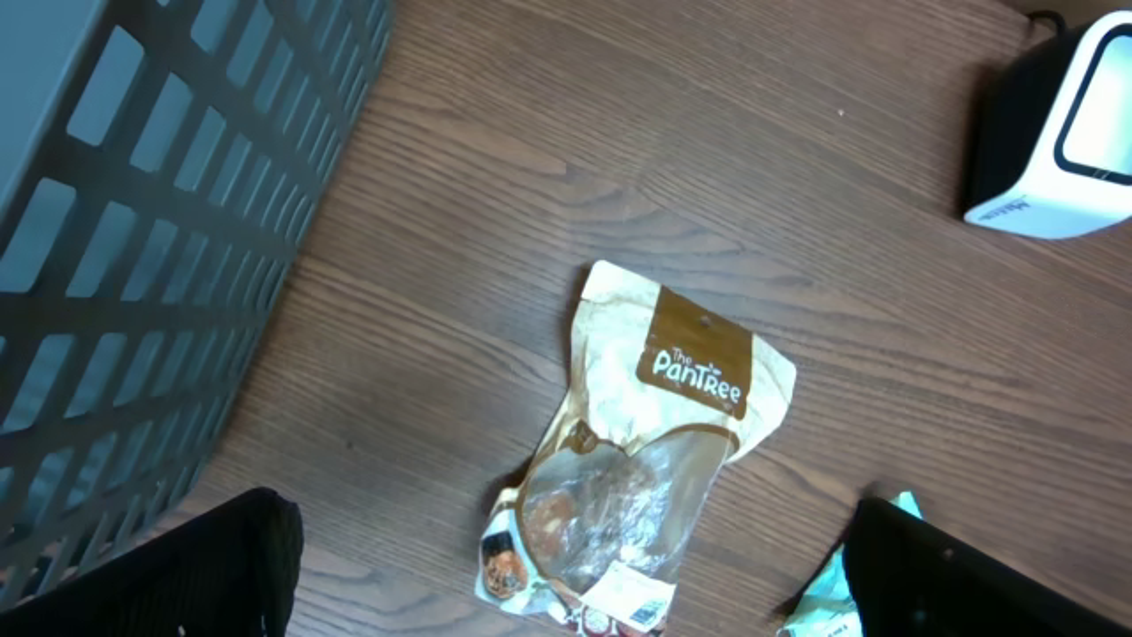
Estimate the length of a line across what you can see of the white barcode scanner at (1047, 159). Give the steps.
True size ~ 13.0 cm
Edge pixels: (1047, 41), (1047, 237)
Size in pixels = 237 - 41 = 196 px
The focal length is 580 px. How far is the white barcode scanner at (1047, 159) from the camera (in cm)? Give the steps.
Distance from the camera = focal length * true size / size in pixels = 580 * 13.0 / 196 = 38.5 cm
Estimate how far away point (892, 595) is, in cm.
8.3
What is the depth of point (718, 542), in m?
0.382
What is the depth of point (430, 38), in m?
0.371
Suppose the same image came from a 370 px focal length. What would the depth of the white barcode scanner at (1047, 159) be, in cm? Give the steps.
Distance from the camera = focal length * true size / size in pixels = 370 * 13.0 / 196 = 24.5 cm
